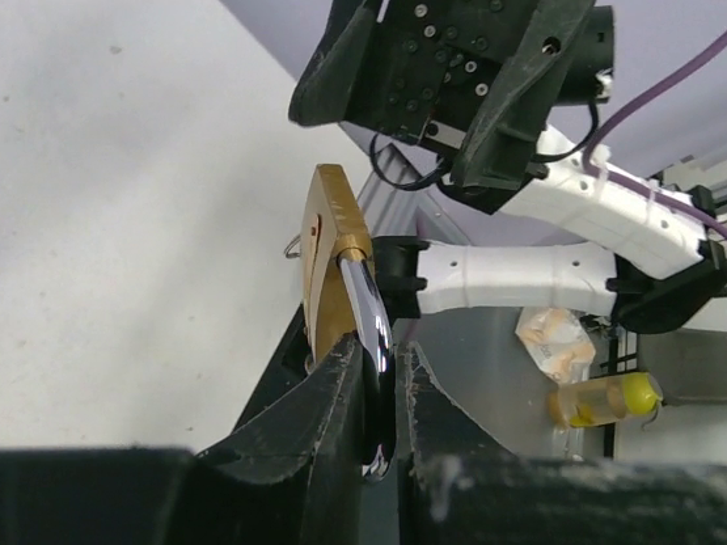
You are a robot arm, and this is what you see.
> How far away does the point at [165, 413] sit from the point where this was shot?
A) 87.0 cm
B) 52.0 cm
B) 52.0 cm
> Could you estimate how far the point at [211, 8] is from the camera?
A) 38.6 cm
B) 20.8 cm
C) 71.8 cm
C) 71.8 cm
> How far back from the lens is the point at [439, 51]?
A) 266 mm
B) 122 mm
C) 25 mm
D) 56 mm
A) 266 mm
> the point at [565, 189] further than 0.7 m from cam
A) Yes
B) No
B) No
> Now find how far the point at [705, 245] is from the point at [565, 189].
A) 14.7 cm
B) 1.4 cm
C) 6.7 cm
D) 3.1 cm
A) 14.7 cm
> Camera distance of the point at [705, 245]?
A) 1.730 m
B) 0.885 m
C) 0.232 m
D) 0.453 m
D) 0.453 m
